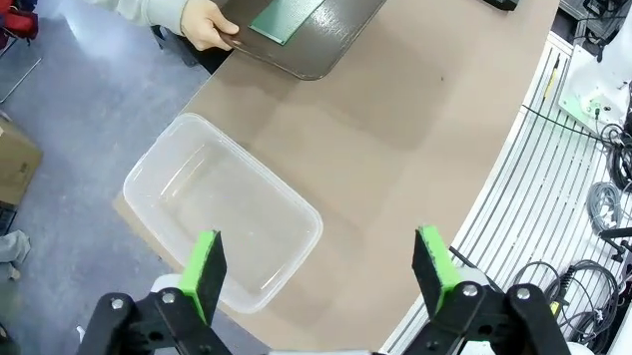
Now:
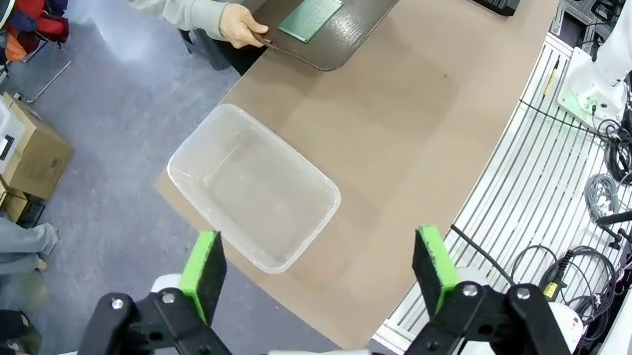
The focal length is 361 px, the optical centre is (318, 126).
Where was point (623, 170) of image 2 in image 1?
[626, 177]
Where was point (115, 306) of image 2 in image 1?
on the gripper
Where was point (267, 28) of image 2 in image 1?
[236, 27]
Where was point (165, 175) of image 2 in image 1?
[121, 195]
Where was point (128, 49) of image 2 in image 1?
[98, 45]
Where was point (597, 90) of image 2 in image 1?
[601, 92]
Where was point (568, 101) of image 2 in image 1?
[569, 103]
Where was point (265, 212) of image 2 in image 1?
[237, 238]
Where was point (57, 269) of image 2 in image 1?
[31, 279]
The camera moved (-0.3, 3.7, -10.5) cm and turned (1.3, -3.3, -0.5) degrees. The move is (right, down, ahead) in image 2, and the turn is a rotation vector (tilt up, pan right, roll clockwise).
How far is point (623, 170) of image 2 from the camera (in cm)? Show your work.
In image 1: (626, 177)
Lens distortion: too large to triangulate
Estimated depth ~ 80.1 cm
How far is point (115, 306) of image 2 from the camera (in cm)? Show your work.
In image 1: it moves with the camera, so can't triangulate
Estimated depth ~ 8.1 cm
